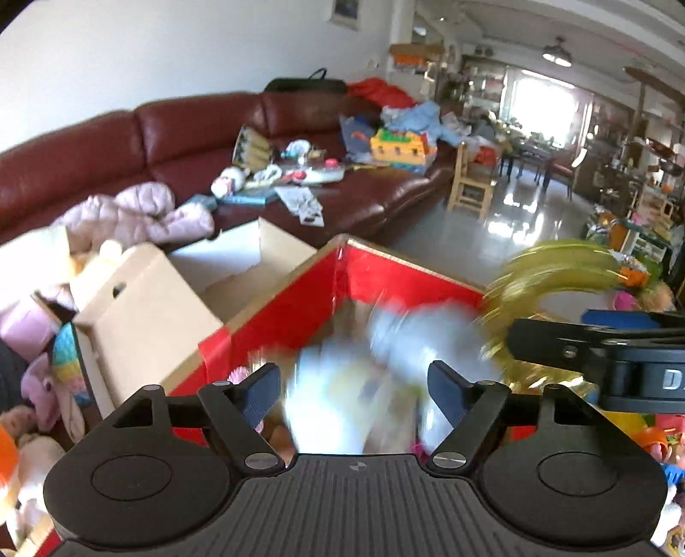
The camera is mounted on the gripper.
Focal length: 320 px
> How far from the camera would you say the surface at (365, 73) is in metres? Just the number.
2.36
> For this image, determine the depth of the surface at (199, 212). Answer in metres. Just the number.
0.88
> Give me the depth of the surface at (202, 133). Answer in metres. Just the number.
1.14
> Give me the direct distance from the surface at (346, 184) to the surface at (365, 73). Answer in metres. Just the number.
1.69
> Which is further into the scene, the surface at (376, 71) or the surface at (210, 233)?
surface at (376, 71)
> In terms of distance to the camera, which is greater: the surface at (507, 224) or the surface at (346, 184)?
surface at (507, 224)
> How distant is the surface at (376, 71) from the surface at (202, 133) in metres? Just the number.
2.10
